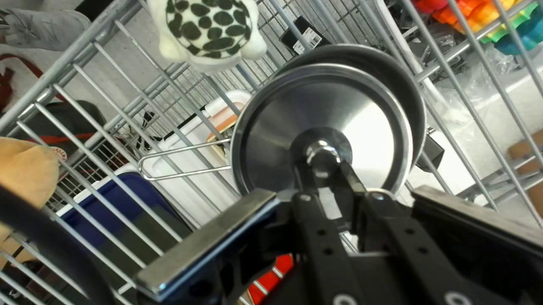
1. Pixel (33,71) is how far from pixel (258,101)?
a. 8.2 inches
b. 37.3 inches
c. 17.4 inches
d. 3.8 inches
b. 37.3 inches
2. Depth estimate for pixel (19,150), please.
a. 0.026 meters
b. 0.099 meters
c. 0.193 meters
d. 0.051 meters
c. 0.193 meters
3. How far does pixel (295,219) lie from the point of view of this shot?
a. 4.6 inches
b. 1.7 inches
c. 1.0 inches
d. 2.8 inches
a. 4.6 inches
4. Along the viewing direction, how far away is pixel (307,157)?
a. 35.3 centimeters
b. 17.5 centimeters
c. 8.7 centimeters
b. 17.5 centimeters
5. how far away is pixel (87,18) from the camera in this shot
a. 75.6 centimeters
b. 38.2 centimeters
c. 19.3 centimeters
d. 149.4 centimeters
a. 75.6 centimeters
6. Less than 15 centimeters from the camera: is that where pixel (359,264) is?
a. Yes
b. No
a. Yes
